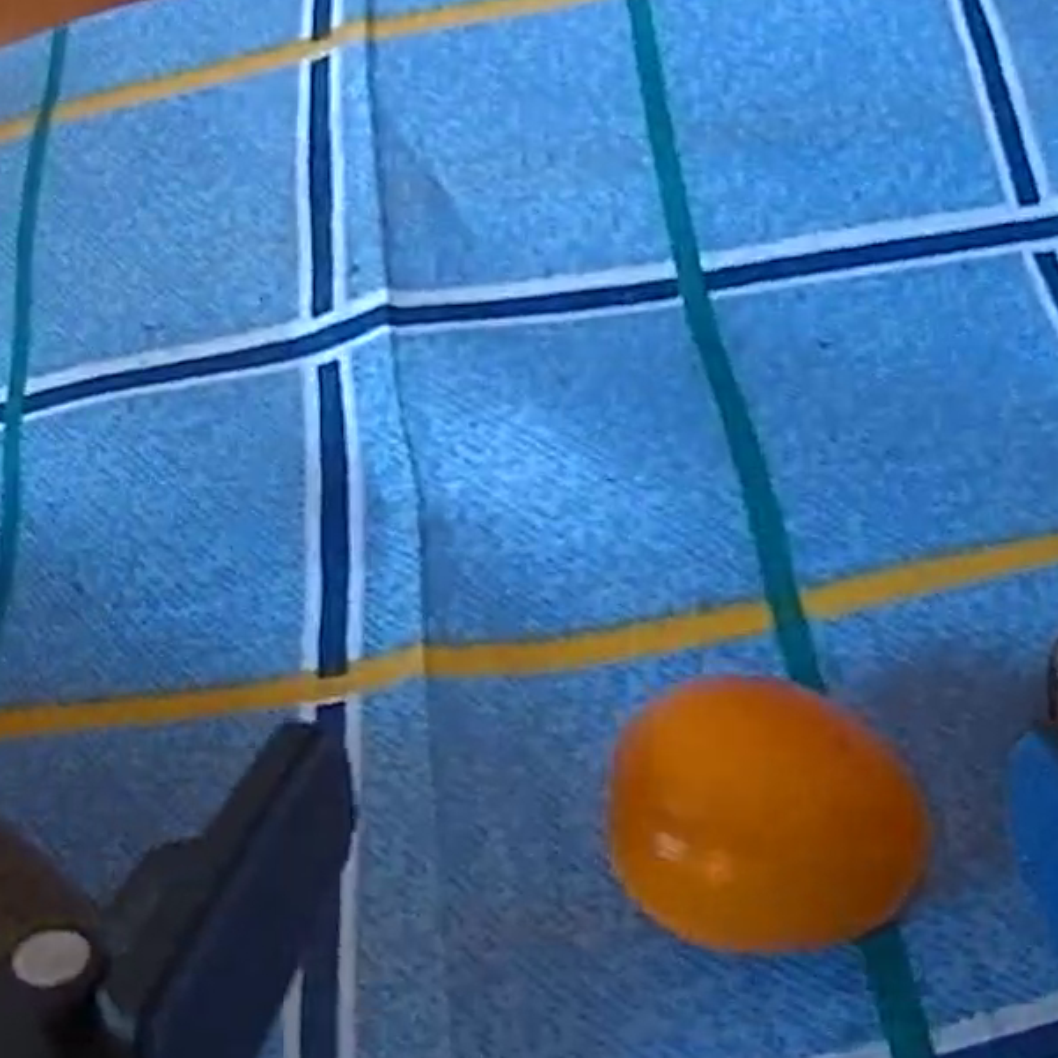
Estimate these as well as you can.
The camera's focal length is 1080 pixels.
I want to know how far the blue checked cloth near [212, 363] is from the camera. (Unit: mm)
214

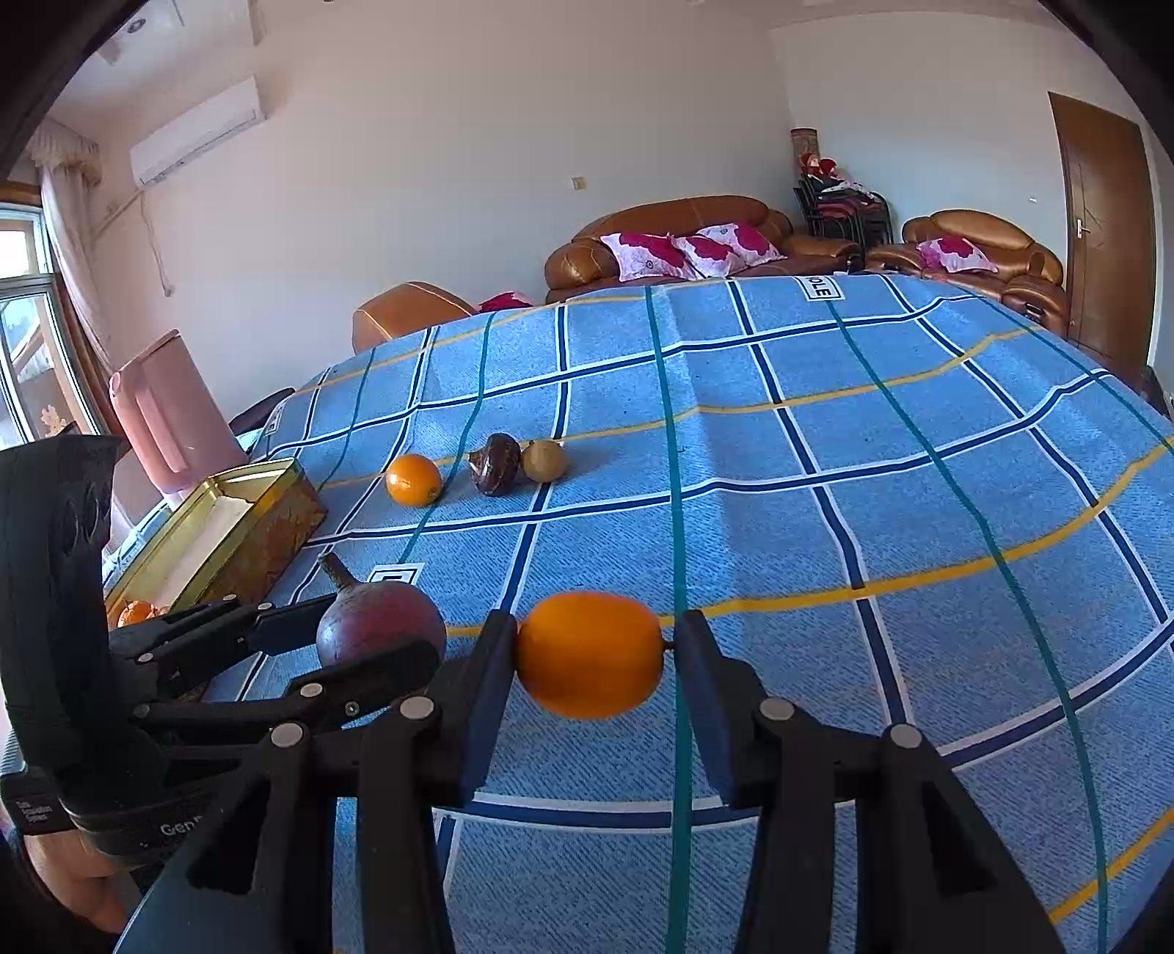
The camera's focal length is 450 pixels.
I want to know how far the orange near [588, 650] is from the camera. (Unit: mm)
104

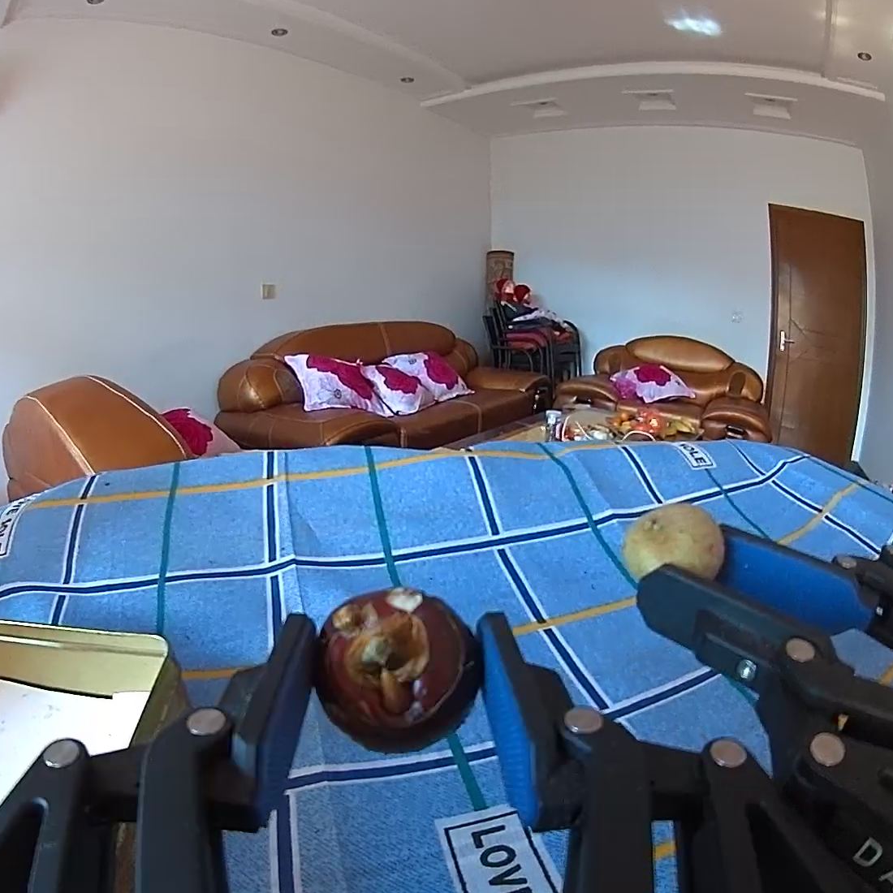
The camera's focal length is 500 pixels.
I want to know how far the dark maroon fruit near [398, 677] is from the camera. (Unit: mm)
101

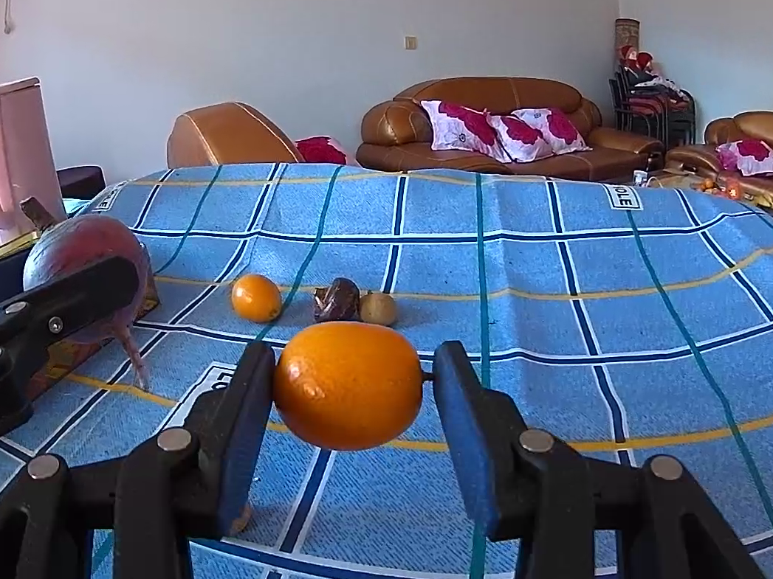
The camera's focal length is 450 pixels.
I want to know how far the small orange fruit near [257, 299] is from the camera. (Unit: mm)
328

